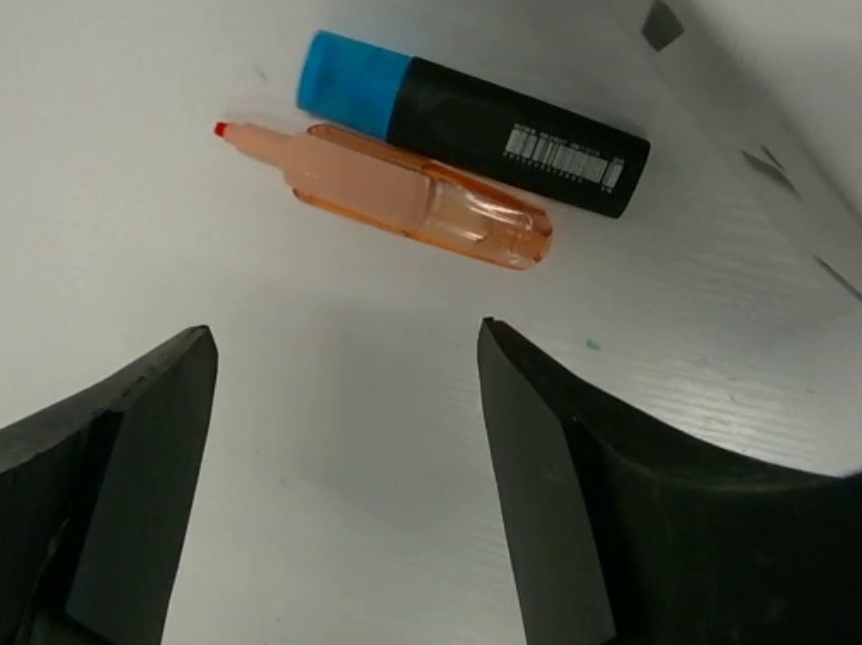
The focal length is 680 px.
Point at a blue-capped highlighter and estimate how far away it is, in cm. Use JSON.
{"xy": [481, 126], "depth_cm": 19.3}
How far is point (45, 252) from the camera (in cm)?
28.1
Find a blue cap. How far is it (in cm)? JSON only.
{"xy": [353, 79], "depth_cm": 20.2}
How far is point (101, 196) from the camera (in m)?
0.264
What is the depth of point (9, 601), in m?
0.066
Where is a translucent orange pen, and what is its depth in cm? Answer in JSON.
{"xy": [353, 176], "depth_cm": 21.3}
